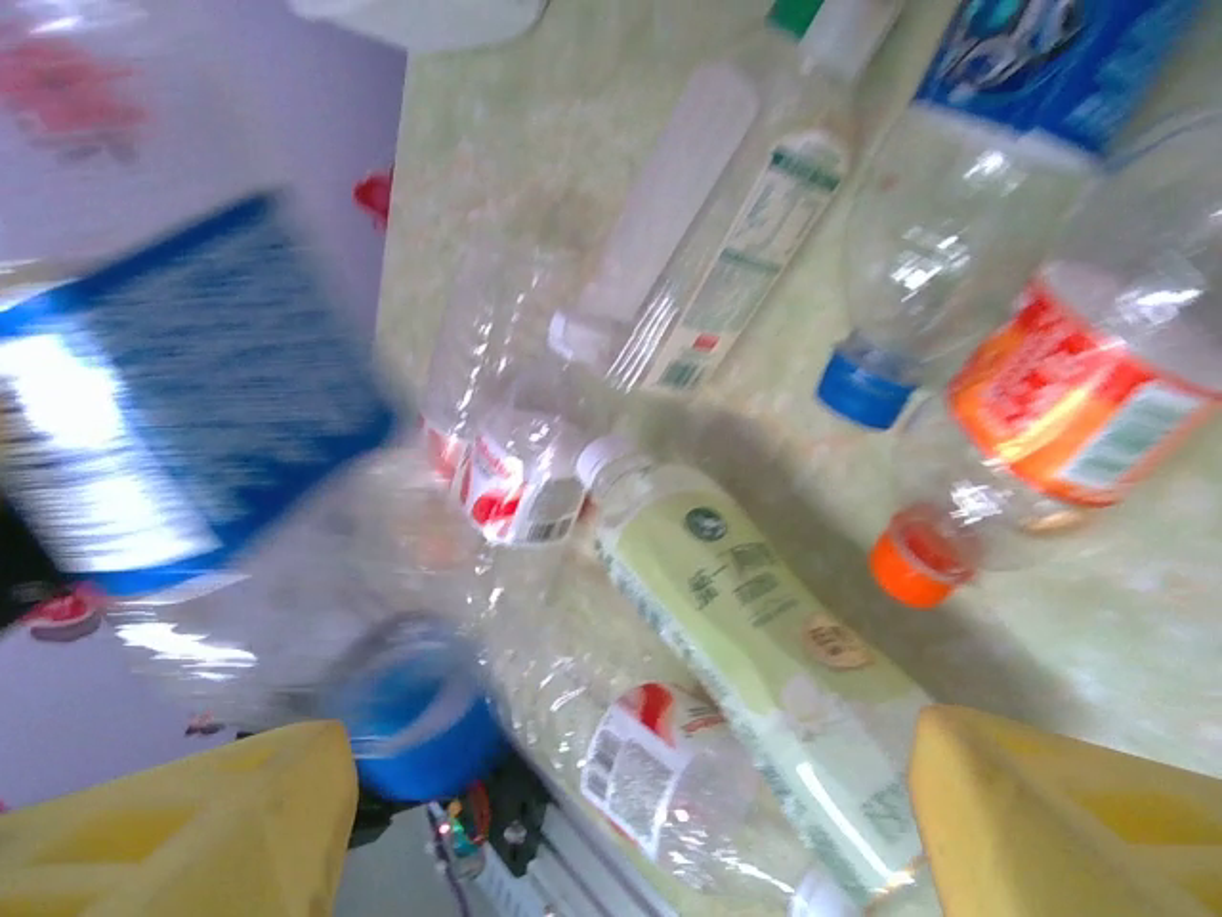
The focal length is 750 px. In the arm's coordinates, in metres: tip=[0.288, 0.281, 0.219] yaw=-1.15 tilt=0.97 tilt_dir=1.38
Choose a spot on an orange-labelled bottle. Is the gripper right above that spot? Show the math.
Orange-labelled bottle: pixel (1058, 392)
Where the gripper would land: (1144, 595)
Error right in the image ~ 0.002 m
Error up in the image ~ 0.056 m
Image right, in the arm's axes = (cos(yaw), sin(yaw)) = (cos(-1.15), sin(-1.15)) = (0.408, -0.913)
Image up, in the arm's axes = (-sin(yaw), cos(yaw)) = (0.913, 0.408)
Move = error right * image right + error up * image up = 0.002 * (0.408, -0.913) + 0.056 * (0.913, 0.408) = (0.052, 0.021) m
Goal = tip + move = (0.288, 0.281) + (0.052, 0.021) = (0.340, 0.302) m
Distance to move = sqrt(0.052**2 + 0.021**2) = 0.056 m
Lined up (within 0.02 m)? 0.056 >= 0.02, so no
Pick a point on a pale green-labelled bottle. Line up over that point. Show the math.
Pale green-labelled bottle: pixel (737, 612)
Where the gripper would land: (1144, 595)
Error right in the image ~ -0.114 m
Error up in the image ~ -0.009 m
Image right, in the arm's axes = (cos(yaw), sin(yaw)) = (cos(-1.15), sin(-1.15)) = (0.408, -0.913)
Image up, in the arm's axes = (-sin(yaw), cos(yaw)) = (0.913, 0.408)
Move = error right * image right + error up * image up = -0.114 * (0.408, -0.913) + (-0.009) * (0.913, 0.408) = (-0.055, 0.100) m
Goal = tip + move = (0.288, 0.281) + (-0.055, 0.100) = (0.233, 0.381) m
Distance to move = sqrt((-0.055)**2 + 0.100**2) = 0.114 m
Lined up before the move (within 0.02 m)? 0.114 >= 0.02, so no
